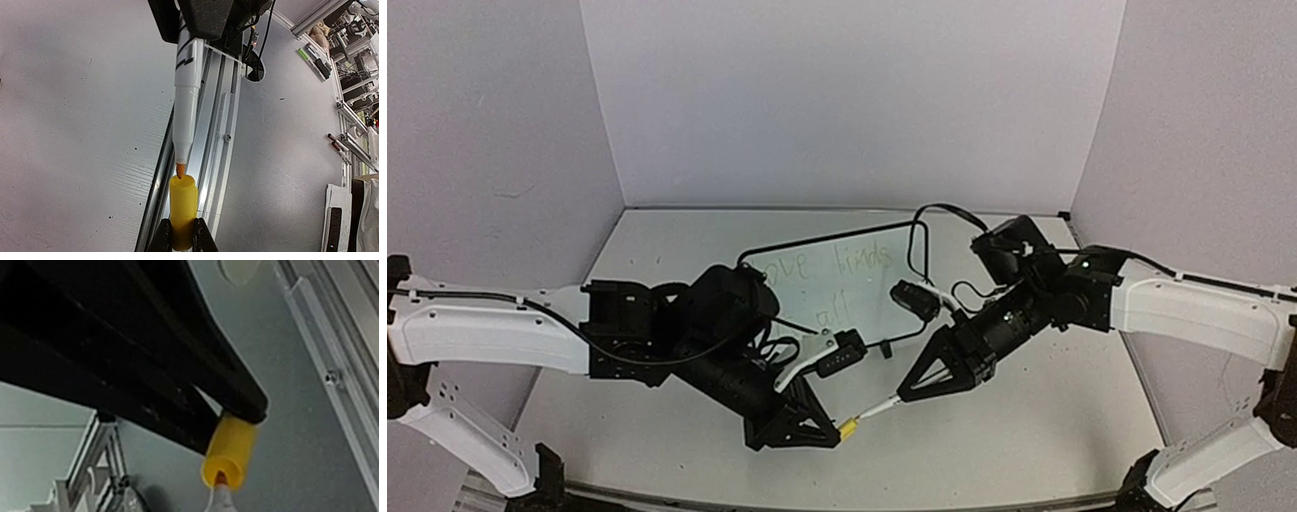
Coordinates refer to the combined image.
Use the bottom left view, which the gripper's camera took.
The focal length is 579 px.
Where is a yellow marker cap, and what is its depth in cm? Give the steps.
Position in the image: (230, 452)
Edges: (208, 447), (249, 462)
Size in the image = sqrt((249 - 208)**2 + (462 - 447)**2) = 44 px
Physical size ~ 1.2 cm
Depth = focal length * physical size / size in the image = 579 * 1.2 / 44 = 15.8 cm
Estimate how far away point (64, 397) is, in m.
0.16
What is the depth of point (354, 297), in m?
0.38
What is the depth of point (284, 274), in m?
0.46
